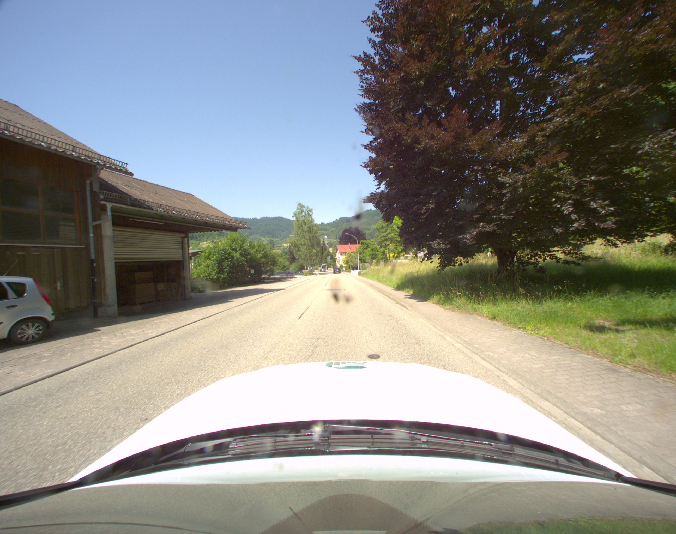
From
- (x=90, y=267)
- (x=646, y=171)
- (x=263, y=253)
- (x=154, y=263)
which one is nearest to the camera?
(x=646, y=171)

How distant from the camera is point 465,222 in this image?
7.03 meters

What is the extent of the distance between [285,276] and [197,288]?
19.6 metres

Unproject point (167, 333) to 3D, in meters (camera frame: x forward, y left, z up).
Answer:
(6.81, 4.73, -1.81)

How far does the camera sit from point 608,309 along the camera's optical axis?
547 centimetres

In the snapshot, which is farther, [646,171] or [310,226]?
[310,226]

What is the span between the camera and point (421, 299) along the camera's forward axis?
32.8 feet

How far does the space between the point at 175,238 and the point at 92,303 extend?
973 cm

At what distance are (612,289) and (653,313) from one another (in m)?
2.25

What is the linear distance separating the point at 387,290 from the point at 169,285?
1596 centimetres

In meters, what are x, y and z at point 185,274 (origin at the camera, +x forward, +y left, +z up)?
(18.20, 11.33, -0.64)

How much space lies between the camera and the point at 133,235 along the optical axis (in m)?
14.9

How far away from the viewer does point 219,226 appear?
1566 centimetres

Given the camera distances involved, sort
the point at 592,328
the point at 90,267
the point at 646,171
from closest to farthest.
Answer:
the point at 592,328 → the point at 646,171 → the point at 90,267

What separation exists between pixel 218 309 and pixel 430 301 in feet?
28.0

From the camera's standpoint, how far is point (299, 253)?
59514mm

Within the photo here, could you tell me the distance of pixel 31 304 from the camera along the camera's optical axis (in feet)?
19.0

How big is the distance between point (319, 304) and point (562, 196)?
26.8ft

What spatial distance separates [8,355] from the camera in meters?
5.06

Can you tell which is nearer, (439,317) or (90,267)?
(439,317)

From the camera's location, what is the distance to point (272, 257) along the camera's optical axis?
36.1m

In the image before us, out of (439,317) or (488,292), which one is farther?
(488,292)

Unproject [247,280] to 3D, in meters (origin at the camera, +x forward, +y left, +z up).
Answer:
(31.53, 11.91, -1.84)
